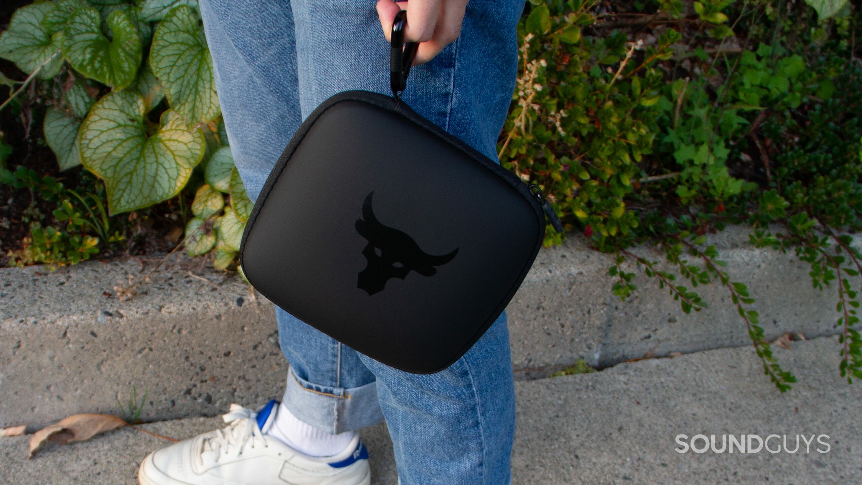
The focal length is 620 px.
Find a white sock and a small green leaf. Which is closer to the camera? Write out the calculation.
White sock: pixel (307, 435), depth ≈ 62.2 cm
Small green leaf: pixel (137, 152), depth ≈ 70.2 cm
Depths: 62.2 < 70.2
Closer: white sock
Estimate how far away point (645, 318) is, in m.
0.820
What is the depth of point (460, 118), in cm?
36.0
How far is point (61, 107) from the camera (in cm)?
73.7
